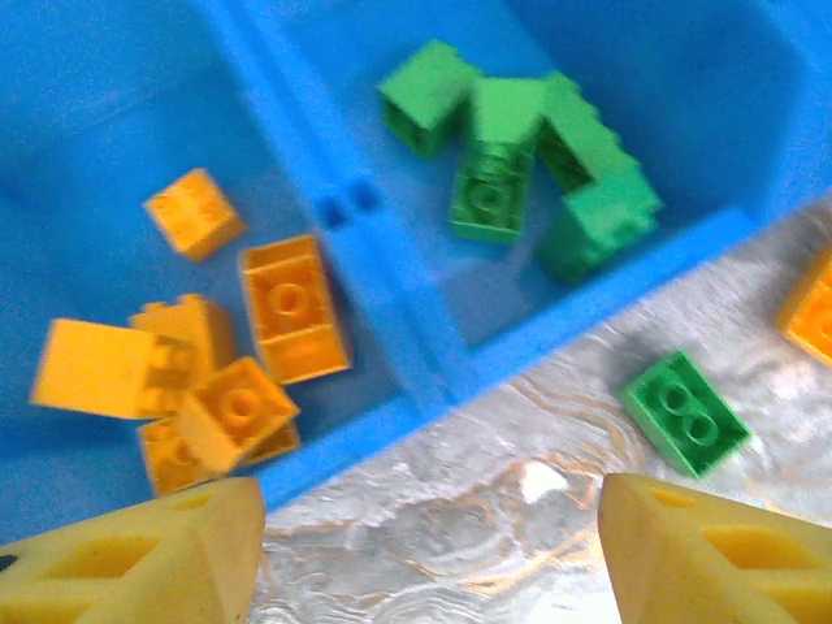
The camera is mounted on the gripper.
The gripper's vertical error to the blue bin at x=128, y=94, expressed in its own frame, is 6cm up.
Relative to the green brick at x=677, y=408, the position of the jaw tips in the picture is lower.
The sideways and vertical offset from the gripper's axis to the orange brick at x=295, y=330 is 6cm left and 3cm down.
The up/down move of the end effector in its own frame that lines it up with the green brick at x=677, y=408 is 6cm down.
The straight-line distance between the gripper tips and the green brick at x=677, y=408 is 17cm.
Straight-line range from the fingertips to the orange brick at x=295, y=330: 14cm.
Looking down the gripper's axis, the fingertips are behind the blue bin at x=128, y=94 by 22cm.
